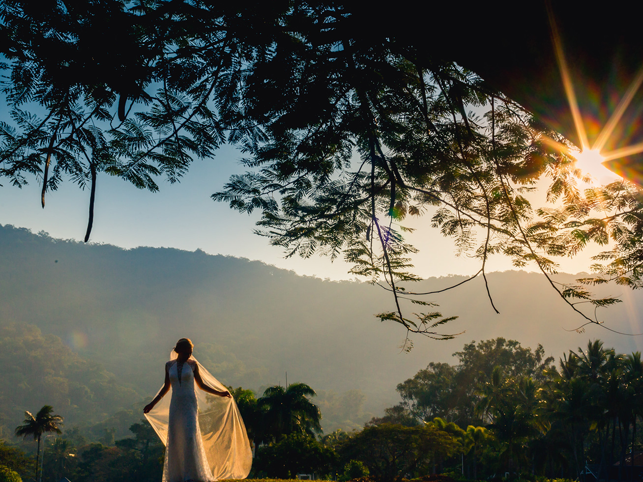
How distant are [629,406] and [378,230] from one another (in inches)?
1487

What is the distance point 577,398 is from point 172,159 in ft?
123

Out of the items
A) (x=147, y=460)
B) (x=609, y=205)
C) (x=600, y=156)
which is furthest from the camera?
(x=147, y=460)

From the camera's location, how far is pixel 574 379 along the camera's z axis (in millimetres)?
33689

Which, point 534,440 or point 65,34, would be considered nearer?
point 65,34

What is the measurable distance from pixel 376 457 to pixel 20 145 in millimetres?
31466

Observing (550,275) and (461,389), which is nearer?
(550,275)

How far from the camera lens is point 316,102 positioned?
3900 mm

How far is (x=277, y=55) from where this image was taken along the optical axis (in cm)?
375

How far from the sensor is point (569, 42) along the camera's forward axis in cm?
119

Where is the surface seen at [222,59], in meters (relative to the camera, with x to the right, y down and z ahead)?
(-0.85, -1.59, 4.10)

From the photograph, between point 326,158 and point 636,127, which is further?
point 326,158

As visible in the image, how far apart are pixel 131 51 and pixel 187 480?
6302 millimetres

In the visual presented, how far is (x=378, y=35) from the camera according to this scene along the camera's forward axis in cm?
259

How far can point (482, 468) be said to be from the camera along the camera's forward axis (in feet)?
156

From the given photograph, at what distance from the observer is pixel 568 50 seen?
120 cm

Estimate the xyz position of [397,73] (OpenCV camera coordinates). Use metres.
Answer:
(0.65, -1.41, 3.88)

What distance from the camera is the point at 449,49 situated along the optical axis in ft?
4.74

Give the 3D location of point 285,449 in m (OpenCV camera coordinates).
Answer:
(-1.61, 9.65, 21.92)

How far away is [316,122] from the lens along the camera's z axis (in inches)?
165

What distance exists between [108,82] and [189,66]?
1147mm

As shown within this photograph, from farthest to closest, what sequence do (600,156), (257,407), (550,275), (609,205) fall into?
(257,407)
(609,205)
(550,275)
(600,156)

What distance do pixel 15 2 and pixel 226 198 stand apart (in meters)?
3.16
